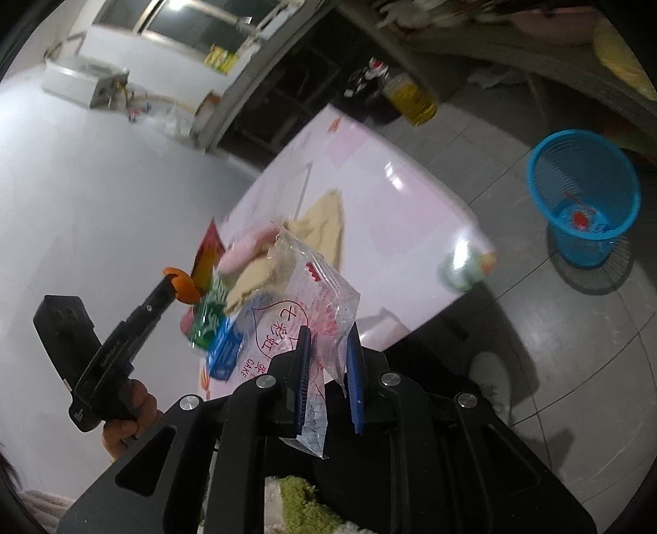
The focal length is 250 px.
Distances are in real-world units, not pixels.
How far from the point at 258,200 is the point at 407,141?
79.5cm

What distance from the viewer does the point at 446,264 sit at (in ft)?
0.514

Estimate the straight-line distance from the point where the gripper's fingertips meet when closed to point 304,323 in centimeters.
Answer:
1.5

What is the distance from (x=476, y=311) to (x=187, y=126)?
1.665 metres

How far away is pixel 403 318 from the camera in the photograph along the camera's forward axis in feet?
0.555

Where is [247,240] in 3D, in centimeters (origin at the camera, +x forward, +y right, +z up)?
(33.0, -10.6, 4.2)

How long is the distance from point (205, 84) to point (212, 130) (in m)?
0.618

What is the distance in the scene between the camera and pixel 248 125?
146.7cm

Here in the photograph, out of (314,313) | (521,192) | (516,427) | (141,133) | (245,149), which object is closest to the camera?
(314,313)

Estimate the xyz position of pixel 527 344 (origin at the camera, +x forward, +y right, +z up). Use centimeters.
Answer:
(41.3, 44.9, -16.2)

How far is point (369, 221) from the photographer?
238 millimetres

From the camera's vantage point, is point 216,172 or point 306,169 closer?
point 306,169

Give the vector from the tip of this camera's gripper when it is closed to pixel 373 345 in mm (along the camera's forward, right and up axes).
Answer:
(51, 34, -18)

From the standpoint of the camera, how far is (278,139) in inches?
63.04

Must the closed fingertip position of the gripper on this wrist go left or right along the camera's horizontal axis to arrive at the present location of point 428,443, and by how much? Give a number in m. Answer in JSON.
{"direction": "right", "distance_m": 0.024}

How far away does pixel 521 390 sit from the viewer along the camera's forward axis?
1.250ft

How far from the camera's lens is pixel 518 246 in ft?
1.655

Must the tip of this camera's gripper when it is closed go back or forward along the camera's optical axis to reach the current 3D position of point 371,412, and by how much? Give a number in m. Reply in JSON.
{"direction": "back", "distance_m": 0.063}

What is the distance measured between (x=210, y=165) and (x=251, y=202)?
27.99 inches

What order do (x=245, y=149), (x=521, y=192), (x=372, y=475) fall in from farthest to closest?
(x=245, y=149)
(x=521, y=192)
(x=372, y=475)

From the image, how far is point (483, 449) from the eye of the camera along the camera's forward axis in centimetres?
4.2

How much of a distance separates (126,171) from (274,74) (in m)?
0.864

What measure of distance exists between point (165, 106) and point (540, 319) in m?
1.990

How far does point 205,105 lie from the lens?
45.70 inches

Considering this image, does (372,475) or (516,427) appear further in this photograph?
(516,427)

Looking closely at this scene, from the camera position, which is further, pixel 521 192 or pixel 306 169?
pixel 521 192

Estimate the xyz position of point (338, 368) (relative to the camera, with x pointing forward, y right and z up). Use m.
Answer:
(0.123, 0.006, -0.050)
